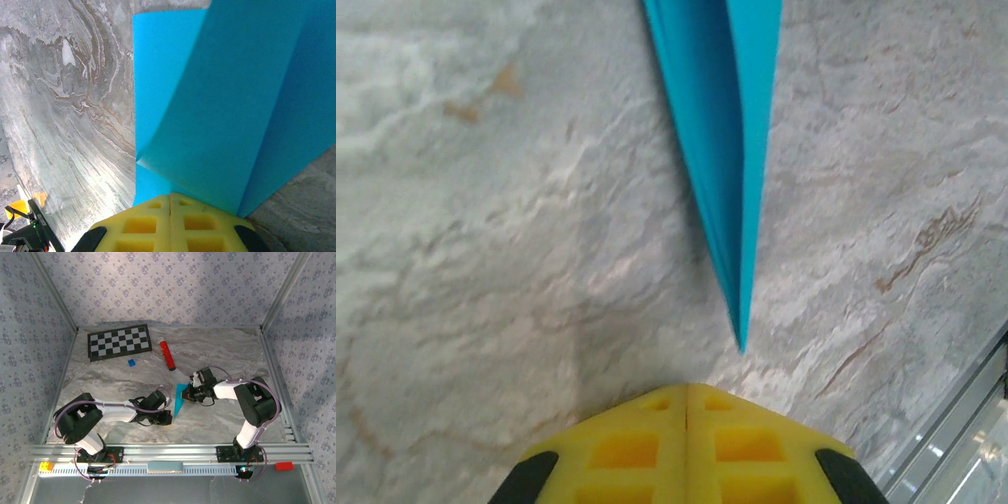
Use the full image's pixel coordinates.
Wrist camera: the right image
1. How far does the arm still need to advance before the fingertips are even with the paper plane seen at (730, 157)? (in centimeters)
0.9
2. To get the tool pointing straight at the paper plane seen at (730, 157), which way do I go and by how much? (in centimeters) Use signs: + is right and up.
(0.9, 5.4)
